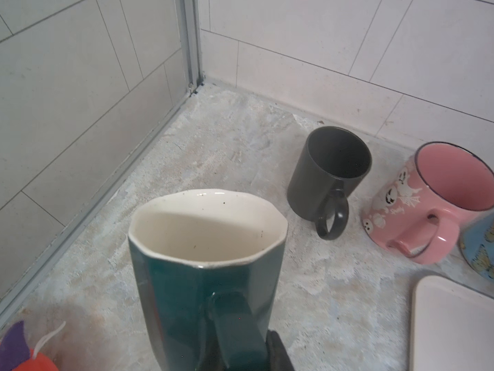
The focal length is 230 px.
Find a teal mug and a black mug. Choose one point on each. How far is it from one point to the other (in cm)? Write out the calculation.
Teal mug: pixel (189, 291), depth ≈ 9.6 cm
Black mug: pixel (348, 157), depth ≈ 30.5 cm
Gap across the image ≈ 18.8 cm
Depth gap = 30.5 - 9.6 = 20.9 cm
Total distance = √(gap across the image² + depth gap²) = √(18.8² + 20.9²) = 28.1 cm
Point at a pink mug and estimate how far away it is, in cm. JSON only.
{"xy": [444, 186], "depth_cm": 28.2}
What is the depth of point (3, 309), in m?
0.277
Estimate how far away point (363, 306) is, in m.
0.286
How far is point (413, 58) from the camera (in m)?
0.355
